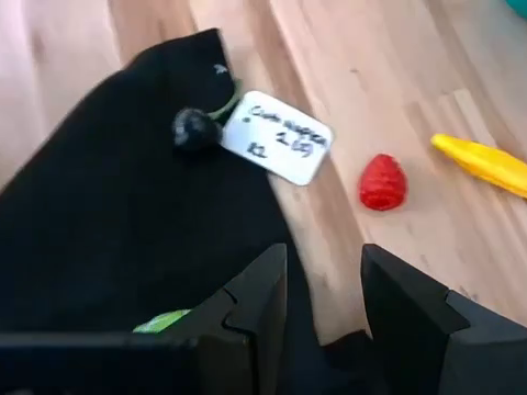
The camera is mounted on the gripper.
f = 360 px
[request] Is the red strawberry located at (x=383, y=182) offset to the left relative to the end effector? Answer yes or no.
[reply] no
[request] To bring the red strawberry located at (x=383, y=182) to the white tag, should the robot move it toward the left or the right side of the image?
[reply] left
[request] If the gripper moves 4.2 inches straight forward, do its fingertips undershoot the position level with the red strawberry located at (x=383, y=182)? Answer yes or no.
[reply] no
